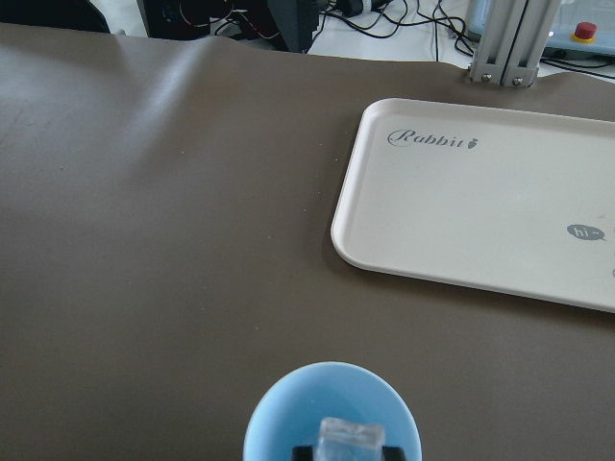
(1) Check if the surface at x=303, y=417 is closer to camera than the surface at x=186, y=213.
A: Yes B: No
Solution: A
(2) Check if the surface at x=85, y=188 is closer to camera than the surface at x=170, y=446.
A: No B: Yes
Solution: A
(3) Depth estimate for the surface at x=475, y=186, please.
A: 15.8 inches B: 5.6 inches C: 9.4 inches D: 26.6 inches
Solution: A
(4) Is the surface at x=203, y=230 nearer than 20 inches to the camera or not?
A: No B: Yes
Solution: B
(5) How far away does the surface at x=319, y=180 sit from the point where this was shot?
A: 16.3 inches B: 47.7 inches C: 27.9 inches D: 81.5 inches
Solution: A
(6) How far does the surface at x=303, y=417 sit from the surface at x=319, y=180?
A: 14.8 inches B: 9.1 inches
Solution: B
